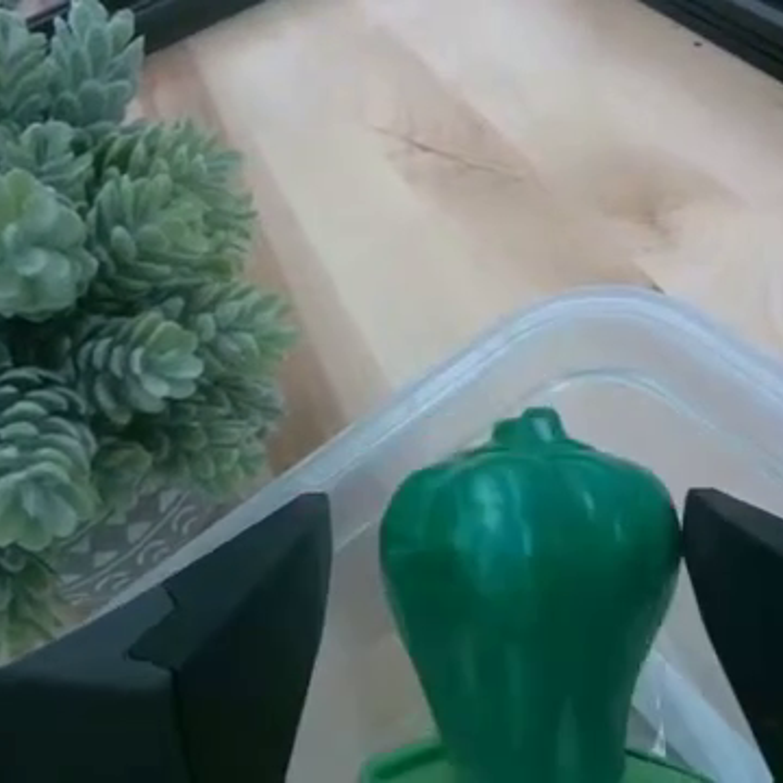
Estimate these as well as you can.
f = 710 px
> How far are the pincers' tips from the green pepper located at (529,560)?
0.017 m
